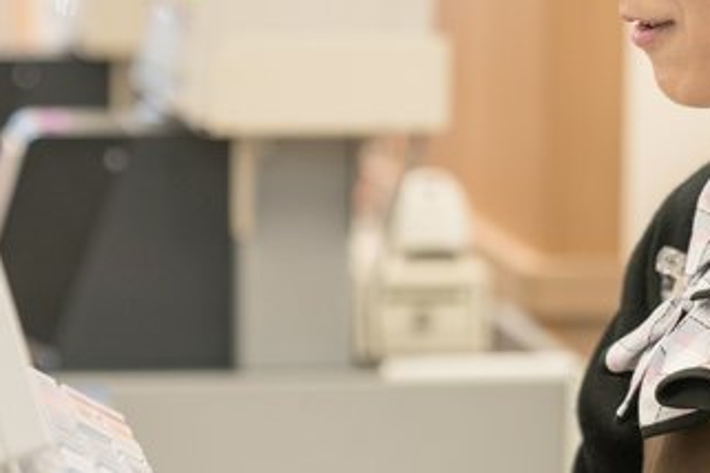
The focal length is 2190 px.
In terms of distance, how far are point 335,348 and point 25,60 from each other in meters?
1.55

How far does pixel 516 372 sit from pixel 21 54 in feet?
6.09

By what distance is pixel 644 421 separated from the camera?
4.62 ft

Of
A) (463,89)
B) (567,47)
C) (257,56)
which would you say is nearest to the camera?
(257,56)

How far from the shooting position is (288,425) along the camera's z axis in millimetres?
3206

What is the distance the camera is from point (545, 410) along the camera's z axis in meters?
3.24

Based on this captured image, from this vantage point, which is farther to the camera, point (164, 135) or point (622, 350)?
point (164, 135)

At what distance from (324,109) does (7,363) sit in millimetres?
2166

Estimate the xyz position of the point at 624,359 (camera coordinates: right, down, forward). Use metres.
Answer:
(0.19, 0.08, 1.51)

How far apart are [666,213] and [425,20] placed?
1.67m

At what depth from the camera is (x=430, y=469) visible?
3.25 m

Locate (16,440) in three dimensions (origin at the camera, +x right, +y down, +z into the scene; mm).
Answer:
(-161, 97, 1036)

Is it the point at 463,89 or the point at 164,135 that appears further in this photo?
the point at 463,89

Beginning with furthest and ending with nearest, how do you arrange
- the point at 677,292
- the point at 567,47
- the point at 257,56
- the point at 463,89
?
1. the point at 463,89
2. the point at 567,47
3. the point at 257,56
4. the point at 677,292

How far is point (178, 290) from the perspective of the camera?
10.8 ft

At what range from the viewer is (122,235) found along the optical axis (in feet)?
10.8

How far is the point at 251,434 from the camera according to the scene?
3.20m

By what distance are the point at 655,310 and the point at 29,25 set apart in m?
7.96

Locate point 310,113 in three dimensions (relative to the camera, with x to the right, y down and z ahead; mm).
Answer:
(-64, -179, 3181)

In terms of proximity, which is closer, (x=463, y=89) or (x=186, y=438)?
(x=186, y=438)

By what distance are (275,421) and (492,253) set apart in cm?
127

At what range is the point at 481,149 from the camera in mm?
4638

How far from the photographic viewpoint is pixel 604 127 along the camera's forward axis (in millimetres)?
4086
